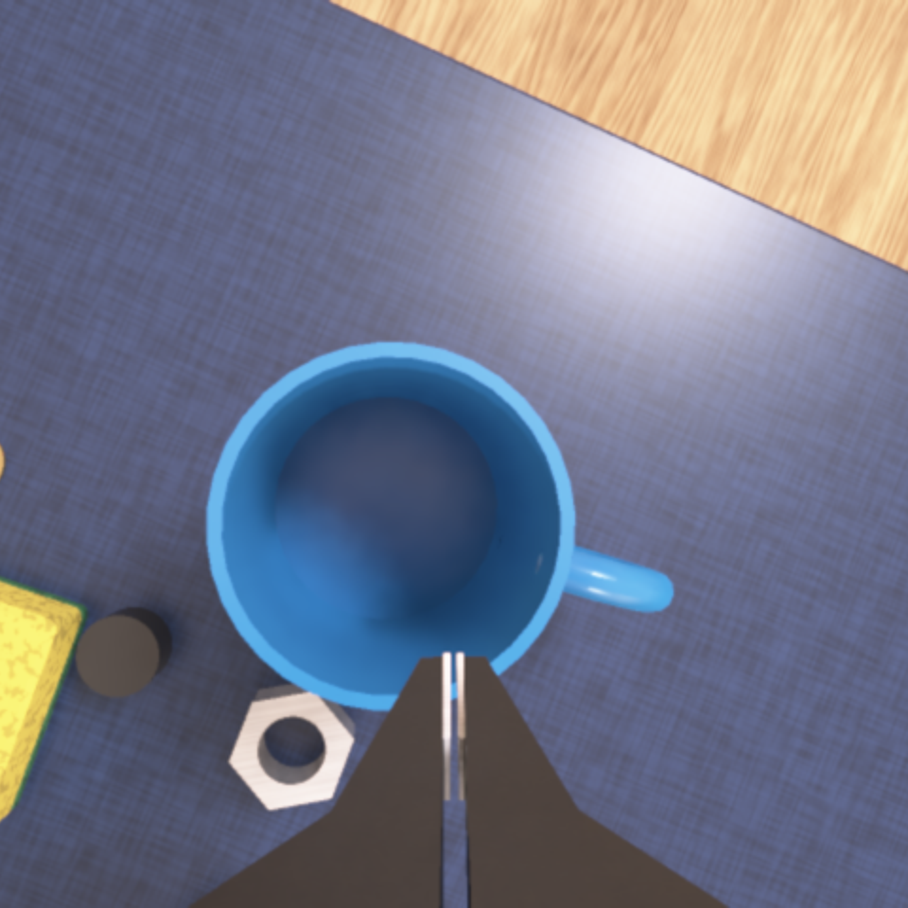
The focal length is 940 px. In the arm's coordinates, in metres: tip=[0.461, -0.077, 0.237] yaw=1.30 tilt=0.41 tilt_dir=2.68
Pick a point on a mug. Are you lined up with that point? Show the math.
Mug: at (398, 523)
Spot straight below the gripper: (410, 569)
Gap right in the image ≈ -0.004 m
Gap up in the image ≈ 0.014 m
Image right, in the arm's axes = (cos(yaw), sin(yaw)) = (cos(1.30), sin(1.30)) = (0.267, 0.964)
Image up, in the arm's axes = (-sin(yaw), cos(yaw)) = (-0.964, 0.267)
Move = gap right × image right + gap up × image up = -0.004 × (0.267, 0.964) + 0.014 × (-0.964, 0.267) = (-0.015, 0.000) m
Goal = tip + move = (0.461, -0.077) + (-0.015, 0.000) = (0.446, -0.077) m
Length of the move = √((-0.015)² + 0.000²) = 0.015 m
Lined up (within 0.02 m)? 0.015 < 0.02, so yes
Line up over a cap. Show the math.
Cap: at (123, 651)
Spot straight below the gripper: (410, 569)
Gap right in the image ≈ -0.085 m
Gap up in the image ≈ -0.020 m
Image right, in the arm's axes = (cos(yaw), sin(yaw)) = (cos(1.30), sin(1.30)) = (0.267, 0.964)
Image up, in the arm's axes = (-sin(yaw), cos(yaw)) = (-0.964, 0.267)
Move = gap right × image right + gap up × image up = -0.085 × (0.267, 0.964) + (-0.020) × (-0.964, 0.267) = (-0.003, -0.087) m
Goal = tip + move = (0.461, -0.077) + (-0.003, -0.087) = (0.458, -0.164) m
Length of the move = √((-0.003)² + (-0.087)²) = 0.087 m
Lined up already (within 0.02 m)? 0.087 ≥ 0.02, so no
